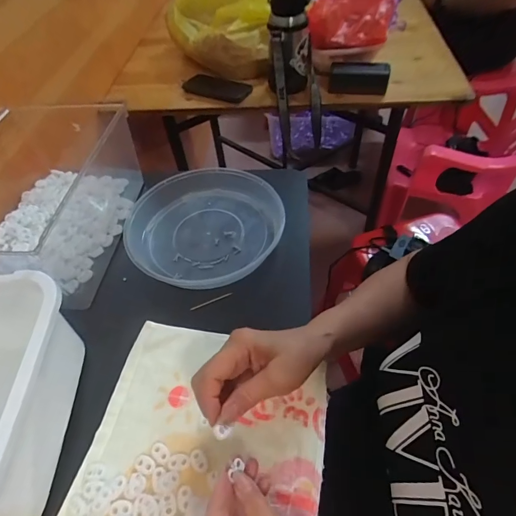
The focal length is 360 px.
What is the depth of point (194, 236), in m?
0.525
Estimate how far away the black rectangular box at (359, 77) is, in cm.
80.7
